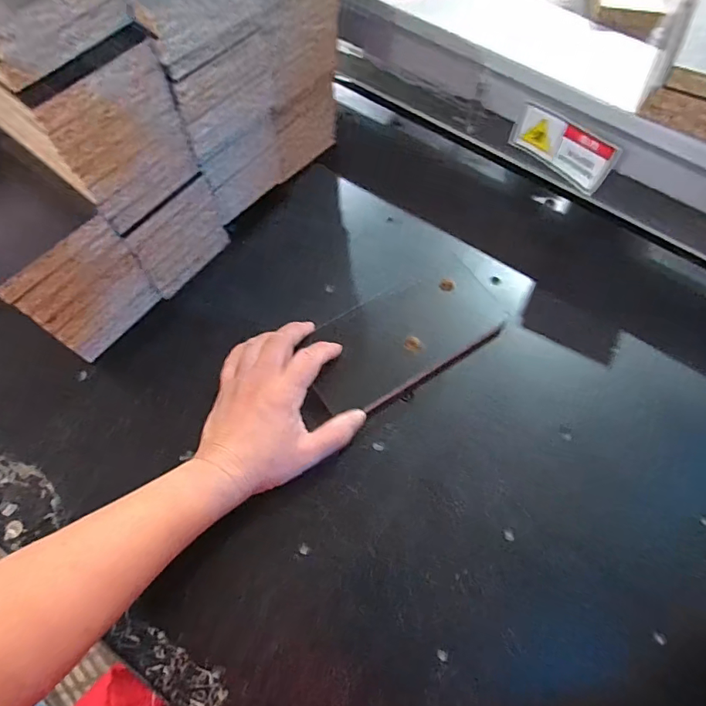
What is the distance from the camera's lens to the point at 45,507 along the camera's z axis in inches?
14.88

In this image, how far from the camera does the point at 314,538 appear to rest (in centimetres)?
35.8

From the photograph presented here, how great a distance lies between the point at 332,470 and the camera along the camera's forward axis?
0.380 metres

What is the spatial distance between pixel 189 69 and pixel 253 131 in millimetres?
91

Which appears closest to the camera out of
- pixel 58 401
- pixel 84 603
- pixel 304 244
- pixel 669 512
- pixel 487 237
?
pixel 84 603

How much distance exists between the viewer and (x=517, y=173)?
1.705 feet

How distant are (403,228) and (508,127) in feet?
0.477

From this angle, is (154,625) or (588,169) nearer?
(154,625)

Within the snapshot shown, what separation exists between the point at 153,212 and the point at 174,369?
136mm

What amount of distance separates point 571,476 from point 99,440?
41.5 cm

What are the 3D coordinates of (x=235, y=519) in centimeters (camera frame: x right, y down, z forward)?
(-9.6, 13.8, 36.6)

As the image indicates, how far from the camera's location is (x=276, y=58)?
16.02 inches

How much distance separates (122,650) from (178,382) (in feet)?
0.710

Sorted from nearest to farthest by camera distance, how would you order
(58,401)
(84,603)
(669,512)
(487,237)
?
(84,603) → (669,512) → (58,401) → (487,237)

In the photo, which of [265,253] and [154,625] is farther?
[265,253]

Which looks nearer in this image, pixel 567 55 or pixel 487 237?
pixel 567 55

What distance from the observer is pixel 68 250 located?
0.354 m

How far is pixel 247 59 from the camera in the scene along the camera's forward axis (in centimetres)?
38.4

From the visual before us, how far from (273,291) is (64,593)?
30.0cm

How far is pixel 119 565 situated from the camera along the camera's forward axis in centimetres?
27.9

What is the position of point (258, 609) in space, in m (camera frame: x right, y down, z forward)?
(-0.073, 0.199, 0.339)

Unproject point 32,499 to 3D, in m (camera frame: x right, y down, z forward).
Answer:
(-0.268, 0.125, 0.382)

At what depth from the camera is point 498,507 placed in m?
0.368
